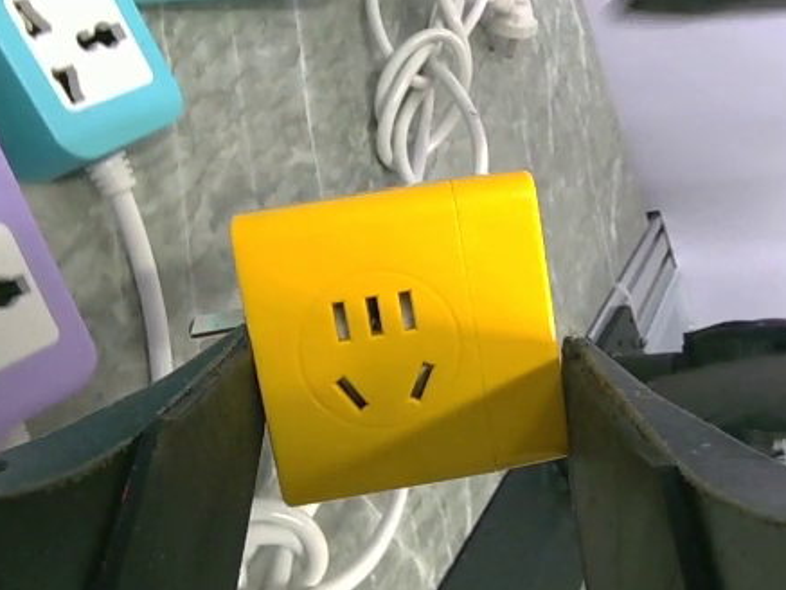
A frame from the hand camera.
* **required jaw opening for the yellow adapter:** 56mm.
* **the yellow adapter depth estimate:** 133mm.
